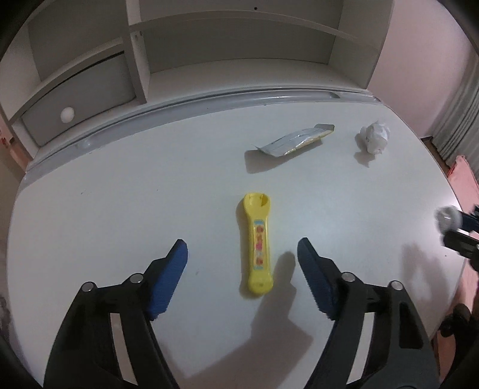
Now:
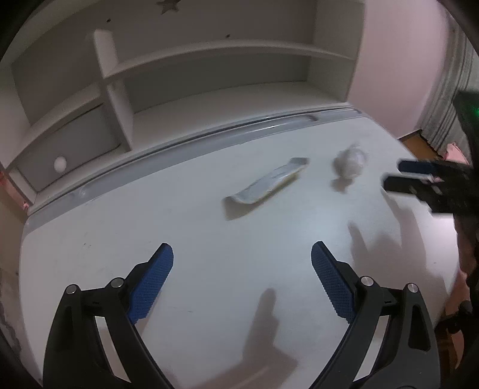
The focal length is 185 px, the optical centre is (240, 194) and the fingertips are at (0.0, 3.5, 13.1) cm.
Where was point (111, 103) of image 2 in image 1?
[132, 51]
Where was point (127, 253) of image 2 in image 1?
[132, 205]
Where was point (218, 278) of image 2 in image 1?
[233, 236]
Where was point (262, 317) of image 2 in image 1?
[277, 284]
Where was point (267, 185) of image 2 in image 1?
[292, 143]
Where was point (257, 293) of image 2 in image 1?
[275, 255]
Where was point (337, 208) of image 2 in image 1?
[361, 179]
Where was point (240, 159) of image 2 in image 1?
[263, 118]
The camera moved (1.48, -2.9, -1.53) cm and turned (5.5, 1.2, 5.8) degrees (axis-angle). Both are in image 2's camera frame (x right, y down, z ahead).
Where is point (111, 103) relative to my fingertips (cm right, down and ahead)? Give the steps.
Same point in image 1: (132, 51)
Lens distortion: too large to triangulate
Depth ≈ 17.9 cm
Right of the camera ≈ -17.2 cm
Down from the camera ≈ -12.2 cm
Offset = (right, down, depth) - fingertips = (-17.2, -12.2, 17.9) - (0.0, 3.5, 13.1) = (-17.2, -15.7, 4.8) cm
Between the fingers? no
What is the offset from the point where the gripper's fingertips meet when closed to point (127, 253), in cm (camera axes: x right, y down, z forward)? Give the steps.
Same point in image 1: (132, 205)
Lens distortion: too large to triangulate
Depth ≈ 15.3 cm
Right of the camera ≈ -11.4 cm
Down from the camera ≈ 5.9 cm
Offset = (right, down, depth) - fingertips = (-11.4, 5.9, 15.3) - (0.0, 3.5, 13.1) = (-11.4, 2.4, 2.2) cm
Between the fingers? no
